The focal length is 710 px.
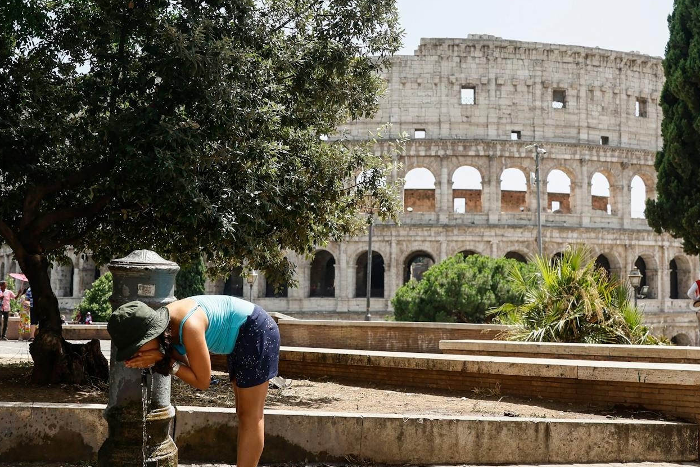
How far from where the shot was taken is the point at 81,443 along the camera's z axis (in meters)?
5.15

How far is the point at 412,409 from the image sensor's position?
664 cm

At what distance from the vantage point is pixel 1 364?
9609 millimetres

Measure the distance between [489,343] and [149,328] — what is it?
652cm

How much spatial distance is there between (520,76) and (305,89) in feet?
99.3

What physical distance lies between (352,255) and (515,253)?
28.5 feet

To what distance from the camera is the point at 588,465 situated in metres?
5.71

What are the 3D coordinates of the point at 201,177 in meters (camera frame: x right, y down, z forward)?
(-1.57, -0.59, 7.46)

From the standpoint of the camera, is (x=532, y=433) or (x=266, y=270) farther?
(x=266, y=270)

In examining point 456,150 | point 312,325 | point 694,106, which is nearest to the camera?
point 312,325

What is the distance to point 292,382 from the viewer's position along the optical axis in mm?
8550

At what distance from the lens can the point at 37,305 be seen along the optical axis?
7895 mm

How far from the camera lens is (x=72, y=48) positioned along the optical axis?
28.2 feet

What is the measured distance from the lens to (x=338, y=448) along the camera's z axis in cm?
545

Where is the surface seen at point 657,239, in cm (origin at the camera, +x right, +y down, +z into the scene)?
(1620, 31, 3742)

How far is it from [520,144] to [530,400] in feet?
101

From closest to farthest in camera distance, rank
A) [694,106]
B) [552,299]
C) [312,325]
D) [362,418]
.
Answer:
[362,418]
[552,299]
[312,325]
[694,106]

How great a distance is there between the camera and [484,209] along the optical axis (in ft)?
121

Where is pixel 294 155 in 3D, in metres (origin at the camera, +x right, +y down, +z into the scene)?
(-0.69, -0.98, 8.89)

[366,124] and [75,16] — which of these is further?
[366,124]

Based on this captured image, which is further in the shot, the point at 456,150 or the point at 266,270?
the point at 456,150

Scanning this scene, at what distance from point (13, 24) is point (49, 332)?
3529 millimetres

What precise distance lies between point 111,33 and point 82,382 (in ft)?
12.9
